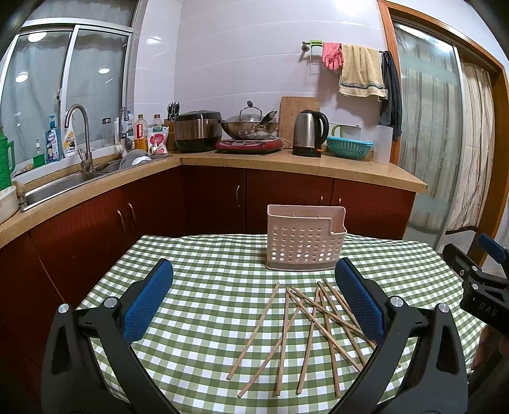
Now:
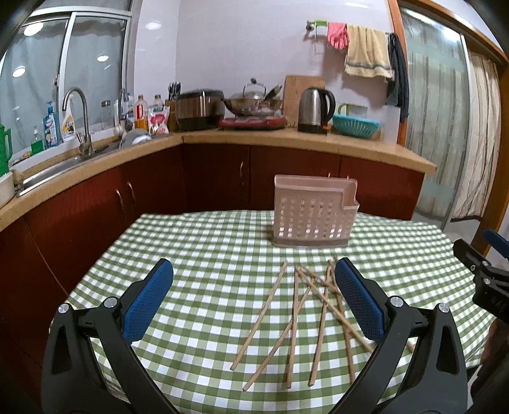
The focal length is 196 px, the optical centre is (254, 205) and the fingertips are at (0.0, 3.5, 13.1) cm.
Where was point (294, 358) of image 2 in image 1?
[283, 370]
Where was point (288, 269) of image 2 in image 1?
[280, 290]
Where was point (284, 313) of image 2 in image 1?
[275, 330]
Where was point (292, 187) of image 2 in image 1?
[284, 216]
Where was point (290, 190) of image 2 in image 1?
[282, 218]
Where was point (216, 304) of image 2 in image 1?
[213, 322]
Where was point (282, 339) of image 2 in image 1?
[273, 354]
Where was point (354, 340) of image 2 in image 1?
[339, 355]
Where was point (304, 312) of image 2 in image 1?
[294, 330]
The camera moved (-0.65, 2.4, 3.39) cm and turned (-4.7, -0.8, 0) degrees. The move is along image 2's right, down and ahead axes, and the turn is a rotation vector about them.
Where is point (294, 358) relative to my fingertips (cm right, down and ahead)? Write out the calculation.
Match in image 1: (283, 370)
Lens distortion: too large to triangulate
Estimated depth ≈ 20.4 cm
Right of the camera ≈ 5.5 cm
Down from the camera ≈ 20.9 cm
Offset = (right, down, depth) - fingertips = (5.5, 20.9, 20.4) - (0.0, 3.5, 13.1) = (5.5, 17.4, 7.3) cm
Between the fingers? no
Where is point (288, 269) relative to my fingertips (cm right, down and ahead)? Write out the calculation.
Match in image 1: (280, 290)
Lens distortion: small
Corrected for the turn = (280, 290) rotated by (4.7, 0.8, 0) degrees = (282, 272)
Parallax in x = 282 - 288 = -6 px, too small to triangulate
Estimated depth ≈ 36.8 cm
Right of the camera ≈ 6.7 cm
Down from the camera ≈ 12.5 cm
Offset = (right, down, depth) - fingertips = (6.7, 12.5, 36.8) - (0.0, 3.5, 13.1) = (6.7, 9.0, 23.7) cm
Between the fingers? no
